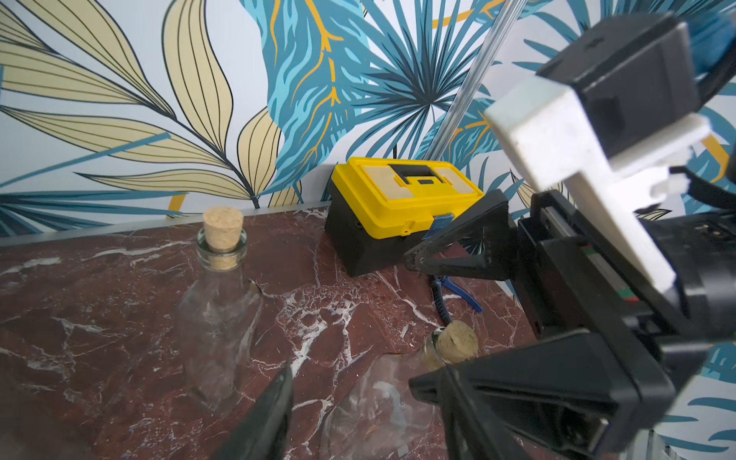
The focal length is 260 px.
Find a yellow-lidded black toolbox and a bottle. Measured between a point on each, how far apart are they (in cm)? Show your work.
Yellow-lidded black toolbox: pixel (395, 198), depth: about 45.4 cm
Bottle: pixel (218, 310), depth: about 19.2 cm
Difference across the image: about 19.2 cm
Depth difference = 45.4 - 19.2 = 26.2 cm
Total distance = sqrt(difference across the image^2 + depth difference^2) = sqrt(19.2^2 + 26.2^2) = 32.5 cm
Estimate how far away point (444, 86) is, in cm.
69.5
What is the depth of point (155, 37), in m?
0.333
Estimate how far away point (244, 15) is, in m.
0.370
